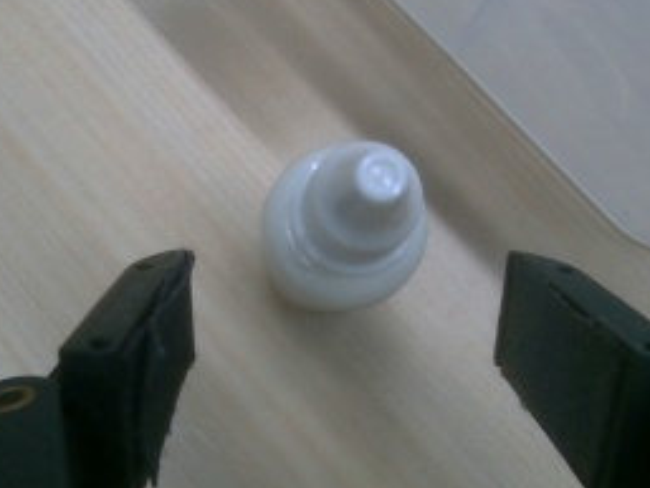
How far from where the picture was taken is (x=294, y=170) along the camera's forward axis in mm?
134

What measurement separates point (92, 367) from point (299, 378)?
0.083m

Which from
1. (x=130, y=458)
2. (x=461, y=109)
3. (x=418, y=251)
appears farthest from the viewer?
(x=461, y=109)

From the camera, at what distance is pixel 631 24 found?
0.537 feet

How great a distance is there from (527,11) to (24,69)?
142 mm

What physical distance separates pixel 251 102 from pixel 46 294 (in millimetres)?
75

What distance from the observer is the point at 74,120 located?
0.145 m

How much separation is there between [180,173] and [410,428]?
9.1cm

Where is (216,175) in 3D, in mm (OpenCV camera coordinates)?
(-29, -18, 147)

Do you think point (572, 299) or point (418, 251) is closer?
point (572, 299)

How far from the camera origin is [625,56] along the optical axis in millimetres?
162

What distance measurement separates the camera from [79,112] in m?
0.145

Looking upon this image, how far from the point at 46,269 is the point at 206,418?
0.057m

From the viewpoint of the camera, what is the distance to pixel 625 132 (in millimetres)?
159

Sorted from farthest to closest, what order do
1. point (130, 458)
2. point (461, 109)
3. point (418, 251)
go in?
point (461, 109) > point (418, 251) > point (130, 458)

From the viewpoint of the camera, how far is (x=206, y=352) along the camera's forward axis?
0.141 meters

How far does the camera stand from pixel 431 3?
0.520 feet

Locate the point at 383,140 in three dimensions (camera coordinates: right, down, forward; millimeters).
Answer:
(16, -28, 152)

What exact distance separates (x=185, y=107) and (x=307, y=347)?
7.3 cm

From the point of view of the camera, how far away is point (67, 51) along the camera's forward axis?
14.7 cm

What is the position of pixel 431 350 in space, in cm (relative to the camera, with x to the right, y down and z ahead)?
(2.8, 2.8, 14.6)

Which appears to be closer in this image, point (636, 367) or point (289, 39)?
point (636, 367)

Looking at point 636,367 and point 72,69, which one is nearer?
point 636,367
